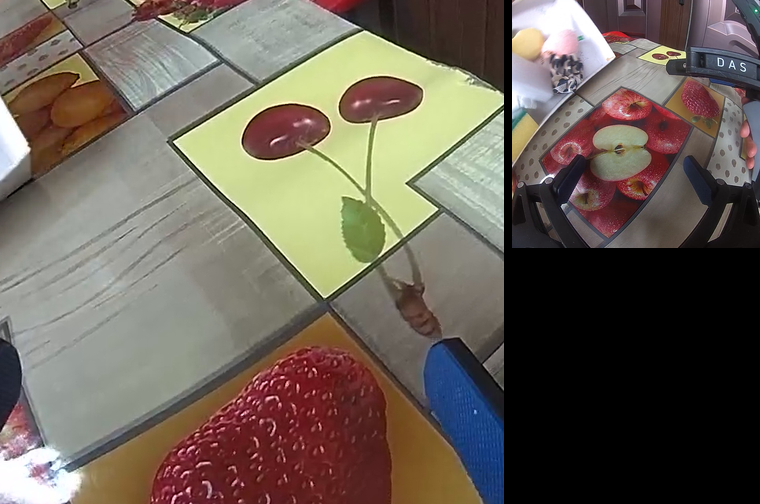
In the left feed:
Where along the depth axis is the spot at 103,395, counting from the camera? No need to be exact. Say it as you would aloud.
Six inches
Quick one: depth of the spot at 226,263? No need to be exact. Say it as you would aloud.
Seven inches
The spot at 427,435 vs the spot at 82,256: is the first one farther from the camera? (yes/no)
No
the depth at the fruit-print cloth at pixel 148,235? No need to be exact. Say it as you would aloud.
Eight inches
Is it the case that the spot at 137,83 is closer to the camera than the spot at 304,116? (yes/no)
No
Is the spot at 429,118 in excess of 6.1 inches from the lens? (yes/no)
Yes
